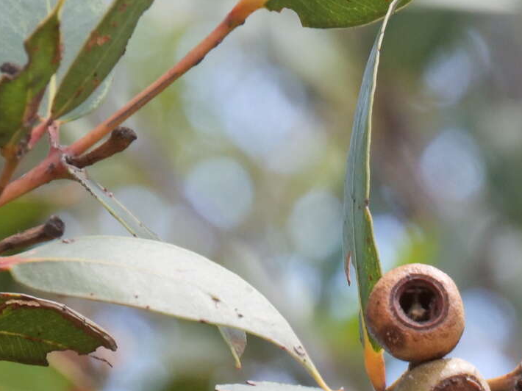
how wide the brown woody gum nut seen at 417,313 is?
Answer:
~0.5 inches
